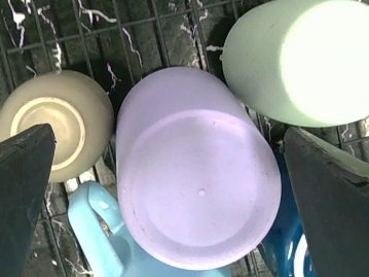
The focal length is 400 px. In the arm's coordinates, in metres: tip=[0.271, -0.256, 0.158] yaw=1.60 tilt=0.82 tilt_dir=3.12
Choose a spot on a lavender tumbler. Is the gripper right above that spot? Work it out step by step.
Lavender tumbler: pixel (194, 167)
Spot straight below the gripper: (170, 136)
Offset right in the picture ≈ 0.009 m
Offset up in the picture ≈ -0.010 m
Picture right, in the arm's axes = (cos(yaw), sin(yaw)) = (cos(1.60), sin(1.60)) = (-0.029, 1.000)
Picture up, in the arm's axes = (-sin(yaw), cos(yaw)) = (-1.000, -0.029)
Move = offset right * picture right + offset up * picture up = 0.009 * (-0.029, 1.000) + (-0.010) * (-1.000, -0.029) = (0.010, 0.009) m
Target = tip + move = (0.271, -0.256) + (0.010, 0.009) = (0.281, -0.247) m
Length of the move = sqrt(0.010^2 + 0.009^2) = 0.013 m
Lined up (within 0.02 m)? 0.013 < 0.02, so yes
